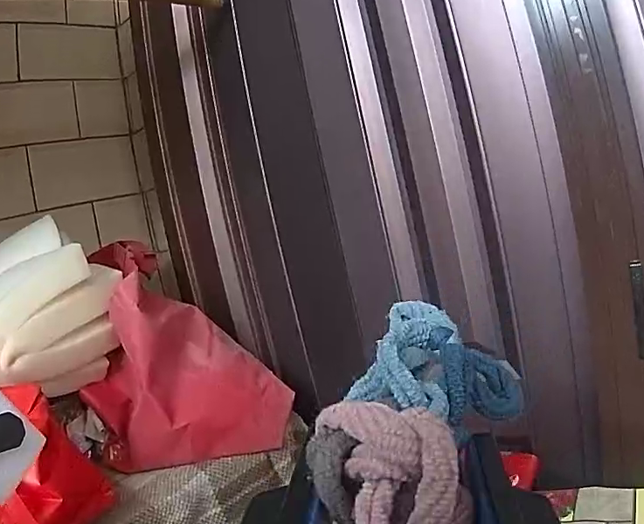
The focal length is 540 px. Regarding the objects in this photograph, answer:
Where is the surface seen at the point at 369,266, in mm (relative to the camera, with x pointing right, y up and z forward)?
(94, -9, 1079)

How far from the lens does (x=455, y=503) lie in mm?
81

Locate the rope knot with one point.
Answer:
(407, 459)

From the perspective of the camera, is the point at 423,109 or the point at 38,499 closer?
the point at 38,499

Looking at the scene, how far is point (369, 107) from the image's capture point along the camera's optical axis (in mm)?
1011

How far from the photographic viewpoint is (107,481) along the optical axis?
711 millimetres

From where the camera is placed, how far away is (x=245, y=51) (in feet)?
3.117

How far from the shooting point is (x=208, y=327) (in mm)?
867

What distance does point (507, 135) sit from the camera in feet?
2.818

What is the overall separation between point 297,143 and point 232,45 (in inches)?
9.24

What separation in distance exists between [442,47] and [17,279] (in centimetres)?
79.7

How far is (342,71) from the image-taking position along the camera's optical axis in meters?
1.028

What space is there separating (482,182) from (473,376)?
0.839 metres

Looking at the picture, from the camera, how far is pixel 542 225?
85.0 centimetres

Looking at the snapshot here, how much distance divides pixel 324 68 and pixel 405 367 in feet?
3.329

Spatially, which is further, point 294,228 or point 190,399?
point 294,228

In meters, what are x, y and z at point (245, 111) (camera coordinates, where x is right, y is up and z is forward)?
(-0.145, 0.275, 0.958)

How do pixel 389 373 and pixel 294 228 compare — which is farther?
pixel 294 228
